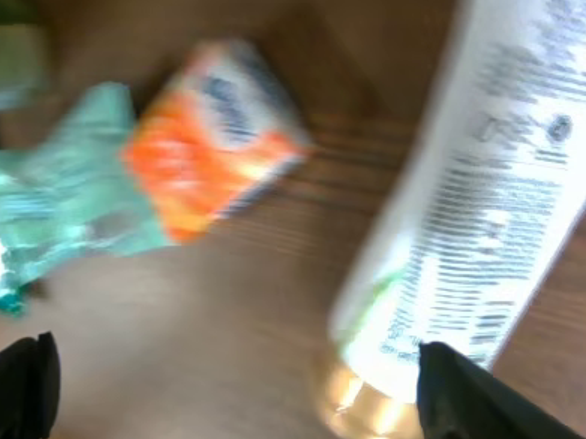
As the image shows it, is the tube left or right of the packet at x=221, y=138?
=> Right.
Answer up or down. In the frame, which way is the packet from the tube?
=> Down.
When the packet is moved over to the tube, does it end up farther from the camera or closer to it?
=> Closer.
